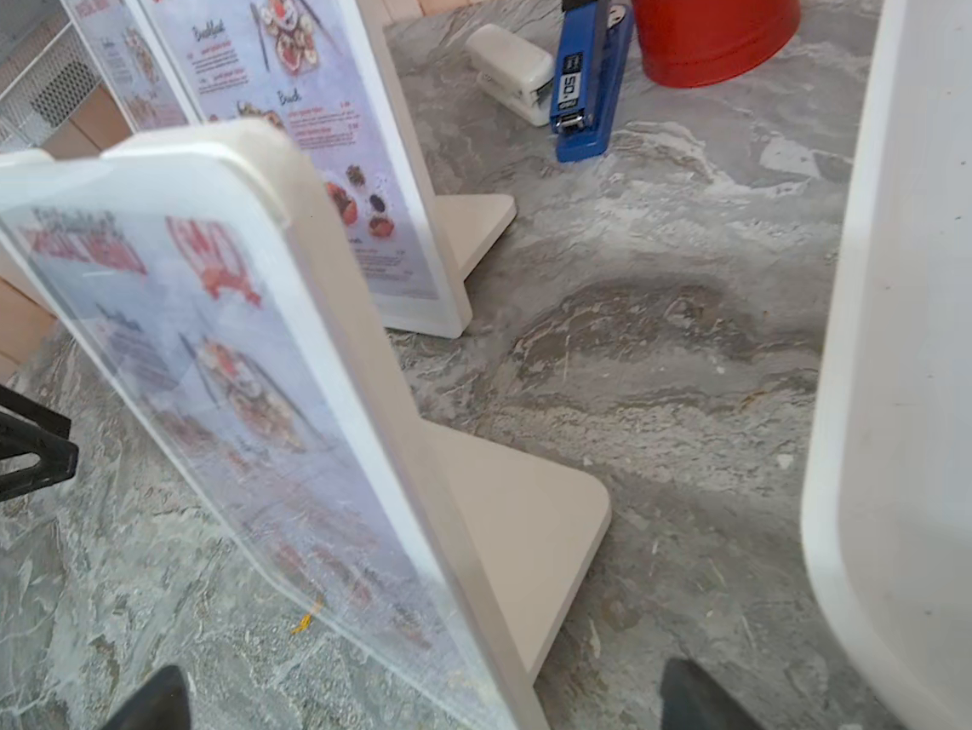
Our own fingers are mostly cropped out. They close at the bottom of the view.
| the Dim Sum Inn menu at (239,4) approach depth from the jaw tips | 25.5 cm. |
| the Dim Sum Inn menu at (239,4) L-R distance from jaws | Left by 9.4 cm. |
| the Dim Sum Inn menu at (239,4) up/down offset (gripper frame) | Up by 11.3 cm. |
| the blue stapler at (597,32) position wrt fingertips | Right by 10.5 cm, then up by 10.7 cm, then forward by 36.5 cm. |
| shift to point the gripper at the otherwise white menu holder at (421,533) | Left by 0.3 cm, then up by 0.0 cm. |
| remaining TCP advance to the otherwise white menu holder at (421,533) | 3.7 cm. |
